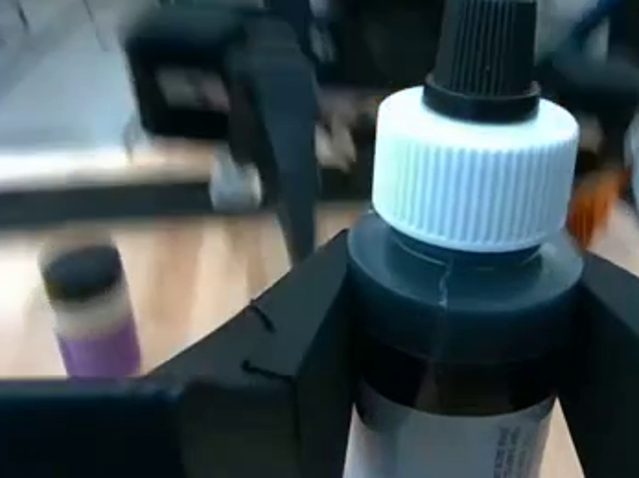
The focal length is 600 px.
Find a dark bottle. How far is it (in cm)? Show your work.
Position in the image: (466, 273)
Edges: (375, 192), (568, 194)
Size in pixels = √((568 − 375)² + (194 − 192)²) = 193 px
Physical size ≈ 2.8 cm
Depth = focal length × physical size / size in pixels = 600 × 2.8 / 193 = 8.7 cm
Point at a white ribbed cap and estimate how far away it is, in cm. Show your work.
Position in the image: (470, 177)
Edges: (467, 250), (478, 124)
Size in pixels = √((478 − 467)² + (250 − 124)²) = 126 px
Physical size ≈ 1.7 cm
Depth = focal length × physical size / size in pixels = 600 × 1.7 / 126 = 8.1 cm
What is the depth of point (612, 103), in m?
0.22
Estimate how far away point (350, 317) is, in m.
0.09
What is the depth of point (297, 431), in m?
0.06
